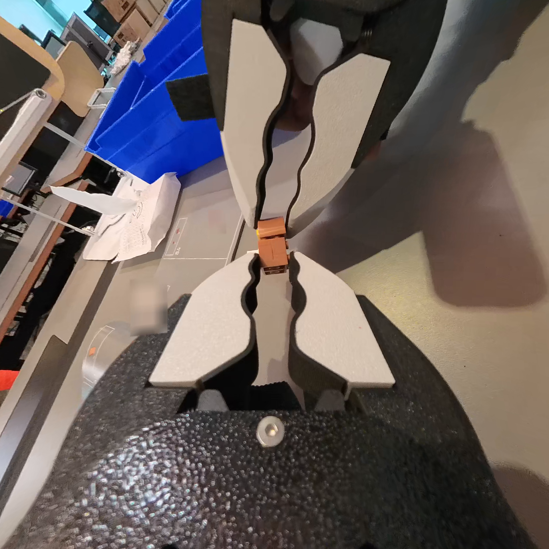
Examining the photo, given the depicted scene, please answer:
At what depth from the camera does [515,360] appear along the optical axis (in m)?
0.108

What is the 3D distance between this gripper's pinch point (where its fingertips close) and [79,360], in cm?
34.6

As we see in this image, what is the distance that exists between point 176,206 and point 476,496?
0.373 metres

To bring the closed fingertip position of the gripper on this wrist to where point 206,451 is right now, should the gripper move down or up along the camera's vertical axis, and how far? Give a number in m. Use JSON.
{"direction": "down", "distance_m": 0.046}

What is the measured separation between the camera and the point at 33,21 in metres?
4.636

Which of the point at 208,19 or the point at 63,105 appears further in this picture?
the point at 63,105

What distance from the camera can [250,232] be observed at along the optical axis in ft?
0.773

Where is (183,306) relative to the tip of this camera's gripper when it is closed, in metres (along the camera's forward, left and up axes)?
(-0.055, 0.034, -0.023)

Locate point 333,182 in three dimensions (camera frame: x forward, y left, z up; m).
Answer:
(0.120, -0.031, 0.048)

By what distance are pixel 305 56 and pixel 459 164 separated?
0.120 m

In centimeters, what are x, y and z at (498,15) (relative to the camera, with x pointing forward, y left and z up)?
(17.9, -17.4, 20.1)

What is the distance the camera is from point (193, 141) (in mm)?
301

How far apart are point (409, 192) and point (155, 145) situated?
0.315m

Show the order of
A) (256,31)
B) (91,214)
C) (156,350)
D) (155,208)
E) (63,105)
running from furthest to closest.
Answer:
1. (63,105)
2. (91,214)
3. (155,208)
4. (256,31)
5. (156,350)

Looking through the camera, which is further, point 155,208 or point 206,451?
point 155,208

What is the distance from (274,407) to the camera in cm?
15.7

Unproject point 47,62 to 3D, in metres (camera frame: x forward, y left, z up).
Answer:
(0.373, 0.368, 0.344)

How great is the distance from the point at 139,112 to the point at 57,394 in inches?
14.97

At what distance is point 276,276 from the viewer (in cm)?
19.8

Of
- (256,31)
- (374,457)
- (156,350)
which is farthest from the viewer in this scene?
(256,31)

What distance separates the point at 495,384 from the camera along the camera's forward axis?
0.108 m

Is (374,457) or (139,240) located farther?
(139,240)

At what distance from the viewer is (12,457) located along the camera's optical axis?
0.317 meters

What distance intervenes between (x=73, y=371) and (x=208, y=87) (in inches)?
15.06

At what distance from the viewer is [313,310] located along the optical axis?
0.282ft

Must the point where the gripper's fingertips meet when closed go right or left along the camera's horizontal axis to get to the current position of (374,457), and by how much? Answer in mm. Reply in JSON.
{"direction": "right", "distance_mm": 21}

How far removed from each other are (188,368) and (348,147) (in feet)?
0.380
